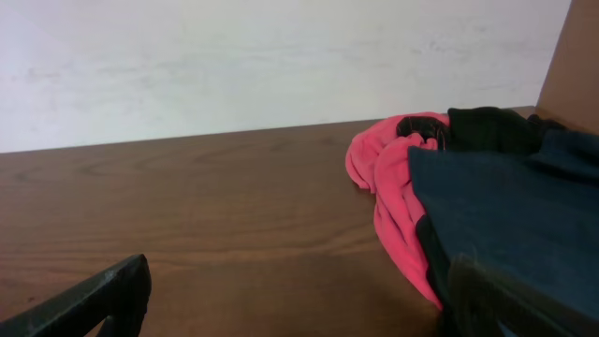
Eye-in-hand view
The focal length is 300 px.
navy cloth in view ... yes
farthest of the surface at x=245, y=215 and the surface at x=549, y=244 ... the surface at x=245, y=215
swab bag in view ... no
the surface at x=374, y=152 camera range ... 465 millimeters
